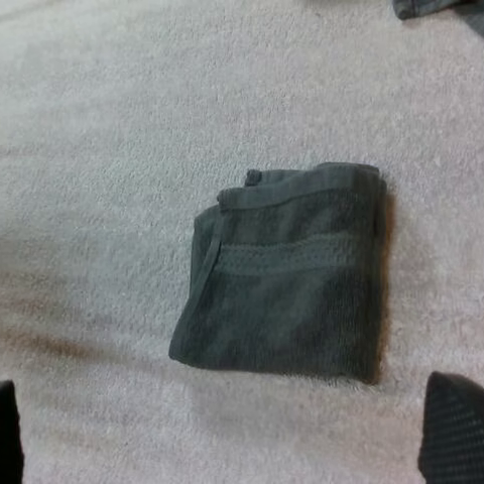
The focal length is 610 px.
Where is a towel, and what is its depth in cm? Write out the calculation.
Pixel: (284, 299)
Edges: (272, 371), (288, 170)
Span in pixels = sqrt((288 - 272)**2 + (371 - 170)**2) = 202 px
Physical span ~ 15.1 cm
Depth = focal length * physical span / span in pixels = 610 * 15.1 / 202 = 45.6 cm
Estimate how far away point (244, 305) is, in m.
0.450
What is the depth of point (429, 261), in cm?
40.4
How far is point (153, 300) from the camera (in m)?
0.504
